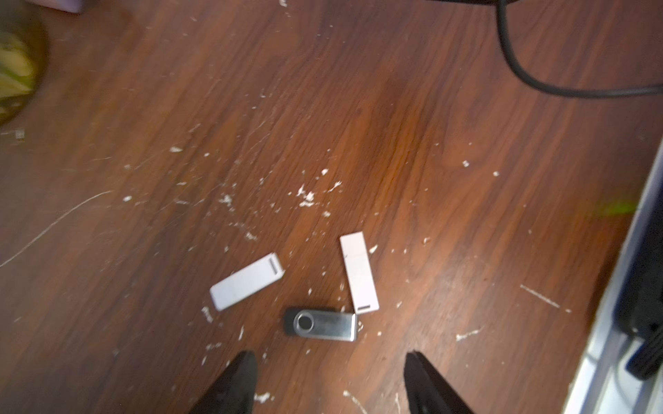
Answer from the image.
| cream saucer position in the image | Cream saucer not visible |
| black drive (x, y) | (x=323, y=324) |
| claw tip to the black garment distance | No black garment in view |
